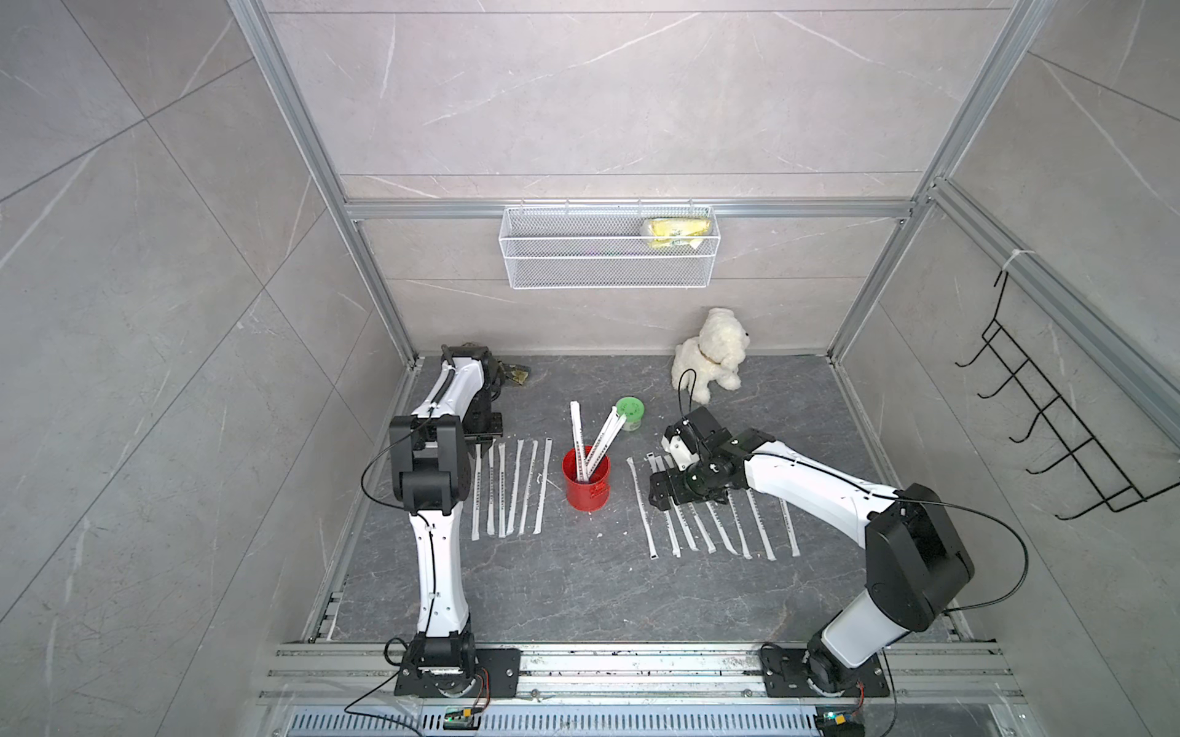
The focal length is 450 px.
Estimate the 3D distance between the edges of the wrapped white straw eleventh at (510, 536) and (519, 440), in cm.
22.1
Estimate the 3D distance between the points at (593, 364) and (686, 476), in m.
0.514
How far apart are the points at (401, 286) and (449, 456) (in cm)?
67.7
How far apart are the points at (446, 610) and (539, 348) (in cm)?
75.7
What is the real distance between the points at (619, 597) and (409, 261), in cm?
87.9
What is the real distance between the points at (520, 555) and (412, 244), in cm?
72.6
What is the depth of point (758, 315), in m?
1.186
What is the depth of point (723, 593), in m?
0.835
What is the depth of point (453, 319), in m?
1.184
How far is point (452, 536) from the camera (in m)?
0.641
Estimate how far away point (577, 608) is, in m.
0.820
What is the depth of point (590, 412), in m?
1.114
